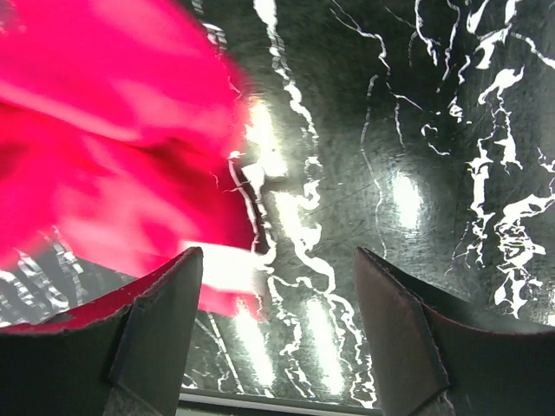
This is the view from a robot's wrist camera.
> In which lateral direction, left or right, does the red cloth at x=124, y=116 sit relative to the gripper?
left
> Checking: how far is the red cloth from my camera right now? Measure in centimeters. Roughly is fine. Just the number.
24
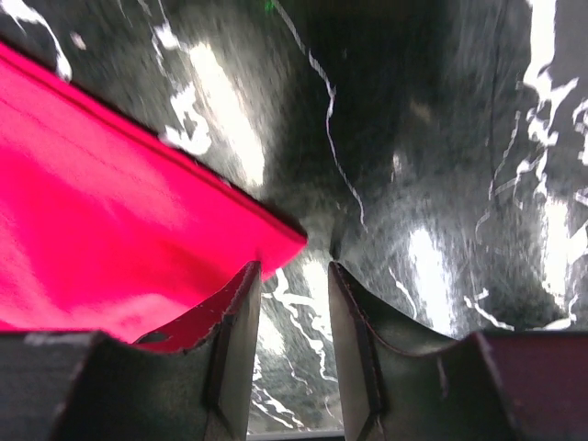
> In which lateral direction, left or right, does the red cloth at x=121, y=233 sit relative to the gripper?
left
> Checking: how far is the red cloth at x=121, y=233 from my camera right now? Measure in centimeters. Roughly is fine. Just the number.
14
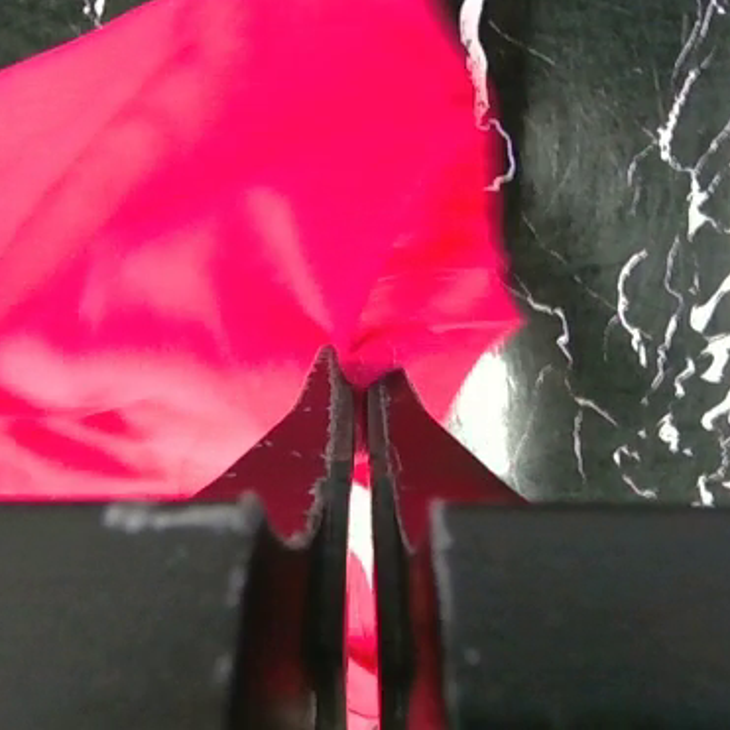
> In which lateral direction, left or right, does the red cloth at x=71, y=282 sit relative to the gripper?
left
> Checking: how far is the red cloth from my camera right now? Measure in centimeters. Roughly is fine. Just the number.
25
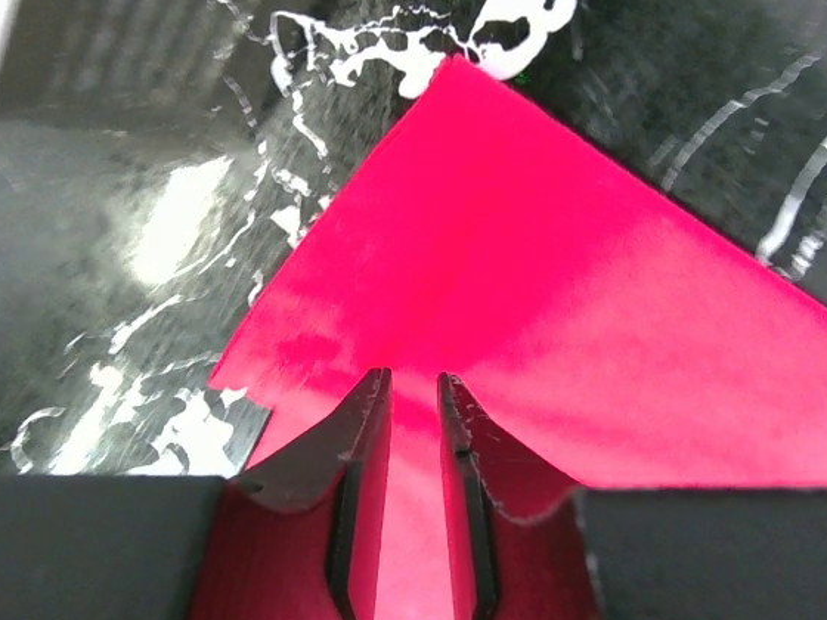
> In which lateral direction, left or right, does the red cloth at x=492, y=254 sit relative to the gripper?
right
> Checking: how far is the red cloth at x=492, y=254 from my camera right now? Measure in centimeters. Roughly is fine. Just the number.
14
